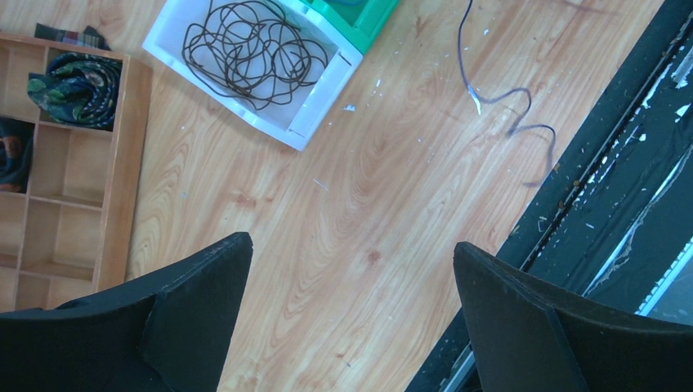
Prompt: What's the distance from the claw tips to the white bin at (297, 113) in millimeters?
Response: 248 mm away.

